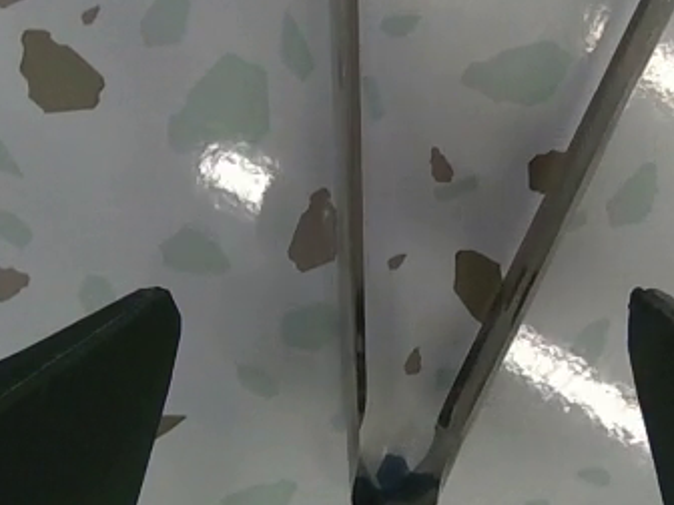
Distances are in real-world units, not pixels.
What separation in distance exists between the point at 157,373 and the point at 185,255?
5.7 centimetres

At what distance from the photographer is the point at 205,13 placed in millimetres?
183

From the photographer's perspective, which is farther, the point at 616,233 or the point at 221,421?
the point at 221,421

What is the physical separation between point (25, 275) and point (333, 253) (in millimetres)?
78

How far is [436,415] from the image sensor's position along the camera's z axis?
20.1cm

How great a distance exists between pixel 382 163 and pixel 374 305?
0.117ft

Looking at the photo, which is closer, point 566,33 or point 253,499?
point 566,33

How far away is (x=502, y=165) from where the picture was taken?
0.182 meters

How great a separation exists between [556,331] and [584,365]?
0.038 ft

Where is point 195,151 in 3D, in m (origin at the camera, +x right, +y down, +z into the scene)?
(-0.033, -0.025, 0.192)

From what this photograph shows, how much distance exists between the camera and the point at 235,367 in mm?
205

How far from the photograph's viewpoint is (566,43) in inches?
6.77

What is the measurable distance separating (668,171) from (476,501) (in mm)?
98

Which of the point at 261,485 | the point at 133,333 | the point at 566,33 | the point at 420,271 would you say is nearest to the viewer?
the point at 133,333

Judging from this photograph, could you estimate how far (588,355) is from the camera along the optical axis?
0.190m

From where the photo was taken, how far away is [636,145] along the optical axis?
6.90 inches

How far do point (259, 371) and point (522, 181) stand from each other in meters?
0.081

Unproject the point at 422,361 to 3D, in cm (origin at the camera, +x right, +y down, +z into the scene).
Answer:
(2.2, 2.7, 19.7)

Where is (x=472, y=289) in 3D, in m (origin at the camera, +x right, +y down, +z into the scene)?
(0.033, 0.009, 0.191)

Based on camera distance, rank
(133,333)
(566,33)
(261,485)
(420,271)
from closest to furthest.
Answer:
(133,333), (566,33), (420,271), (261,485)

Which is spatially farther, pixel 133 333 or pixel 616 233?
pixel 616 233

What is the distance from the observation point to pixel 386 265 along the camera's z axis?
0.631 ft

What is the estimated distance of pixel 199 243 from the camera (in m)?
0.198
